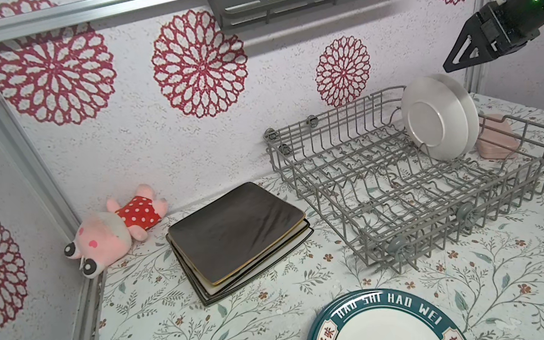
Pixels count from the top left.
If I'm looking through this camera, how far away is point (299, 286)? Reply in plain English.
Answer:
Its depth is about 48.1 cm.
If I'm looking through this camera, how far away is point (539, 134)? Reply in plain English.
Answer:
Its depth is about 68.2 cm.
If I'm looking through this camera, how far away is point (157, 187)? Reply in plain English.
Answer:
Its depth is about 74.8 cm.
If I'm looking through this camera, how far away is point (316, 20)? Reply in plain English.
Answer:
Its depth is about 74.8 cm.
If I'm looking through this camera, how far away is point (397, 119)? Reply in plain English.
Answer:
Its depth is about 89.5 cm.
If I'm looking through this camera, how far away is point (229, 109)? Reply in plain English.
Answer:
Its depth is about 74.9 cm.
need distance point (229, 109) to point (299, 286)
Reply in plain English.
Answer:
They're about 43.8 cm apart.
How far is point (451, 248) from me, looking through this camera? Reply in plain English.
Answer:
Somewhere near 47.7 cm.
